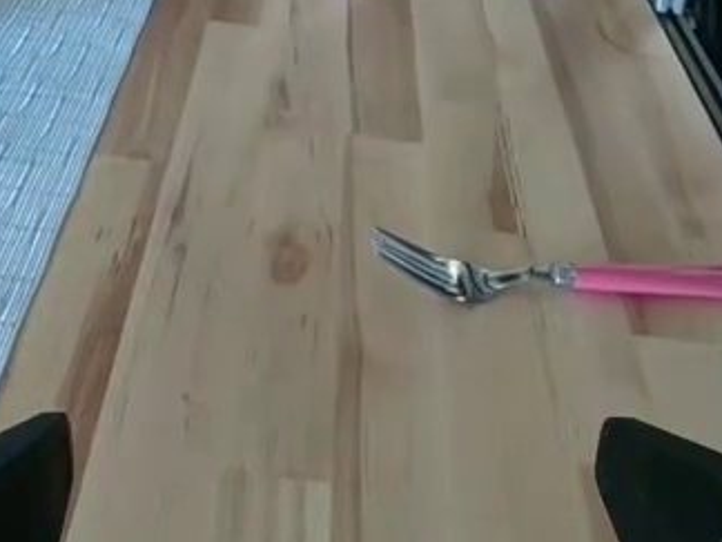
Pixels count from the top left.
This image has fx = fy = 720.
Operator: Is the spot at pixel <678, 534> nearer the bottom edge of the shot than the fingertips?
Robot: Yes.
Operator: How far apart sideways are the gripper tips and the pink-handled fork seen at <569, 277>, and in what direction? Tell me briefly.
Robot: I'd say 0.123 meters to the right.
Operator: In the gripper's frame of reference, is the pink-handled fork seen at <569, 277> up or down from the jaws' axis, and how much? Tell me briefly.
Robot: Shift 0.037 meters down.
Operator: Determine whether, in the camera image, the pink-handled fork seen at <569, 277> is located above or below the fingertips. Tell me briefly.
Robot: The pink-handled fork seen at <569, 277> appears above the fingertips in the camera image.
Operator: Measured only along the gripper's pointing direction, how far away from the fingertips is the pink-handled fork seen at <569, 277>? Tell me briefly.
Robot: That'd be 0.230 meters.
